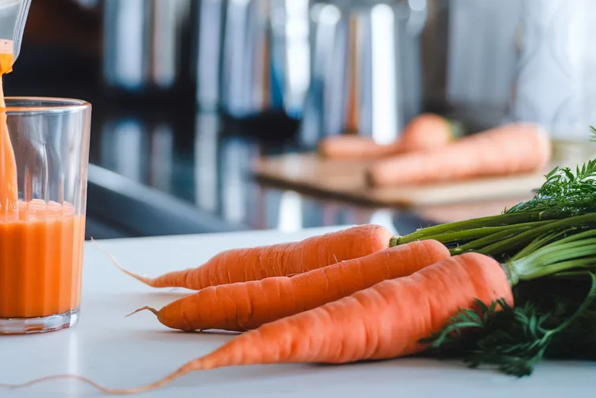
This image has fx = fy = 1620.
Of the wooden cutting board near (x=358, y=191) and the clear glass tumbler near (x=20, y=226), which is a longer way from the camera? the wooden cutting board
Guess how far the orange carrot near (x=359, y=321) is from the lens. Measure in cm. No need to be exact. about 81 cm
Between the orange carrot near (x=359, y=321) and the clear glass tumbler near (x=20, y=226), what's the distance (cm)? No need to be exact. about 19 cm
